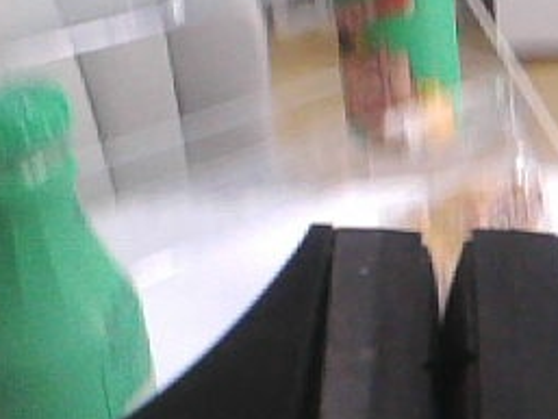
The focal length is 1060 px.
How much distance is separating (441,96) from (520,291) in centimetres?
45.6

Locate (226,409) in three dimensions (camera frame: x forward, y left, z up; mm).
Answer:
(85, 4, -15)

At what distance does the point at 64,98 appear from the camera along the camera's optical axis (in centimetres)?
39.4

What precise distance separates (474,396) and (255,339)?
20 millimetres

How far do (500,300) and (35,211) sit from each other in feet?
1.004

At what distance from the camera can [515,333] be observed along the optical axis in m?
0.094

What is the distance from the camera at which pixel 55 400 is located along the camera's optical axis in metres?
0.405

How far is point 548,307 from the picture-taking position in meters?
0.098

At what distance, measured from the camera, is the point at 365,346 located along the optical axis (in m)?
0.096

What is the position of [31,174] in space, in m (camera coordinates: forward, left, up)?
(0.381, 0.083, 0.013)

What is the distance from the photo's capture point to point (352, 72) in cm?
55.1

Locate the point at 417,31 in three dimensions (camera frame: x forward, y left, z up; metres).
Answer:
(0.521, -0.068, 0.088)

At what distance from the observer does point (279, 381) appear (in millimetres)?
89

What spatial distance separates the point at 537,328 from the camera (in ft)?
0.311

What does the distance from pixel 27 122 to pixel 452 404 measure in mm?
304

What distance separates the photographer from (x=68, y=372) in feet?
1.319
